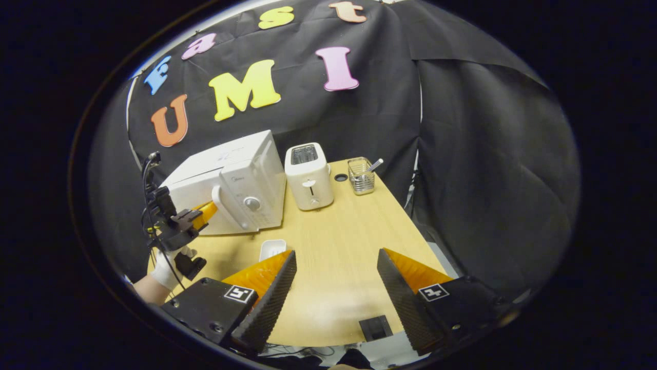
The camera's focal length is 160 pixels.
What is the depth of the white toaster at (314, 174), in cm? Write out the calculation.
True size ≈ 13.2 cm
Edges: (287, 181), (330, 171)
Apparent size = √((330 − 287)² + (181 − 171)²) = 44 px
Distance from the camera = focal length × true size ÷ apparent size = 160 × 13.2 ÷ 44 = 48.0 cm
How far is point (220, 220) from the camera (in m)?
0.42
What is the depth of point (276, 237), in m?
0.46
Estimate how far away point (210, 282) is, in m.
0.06
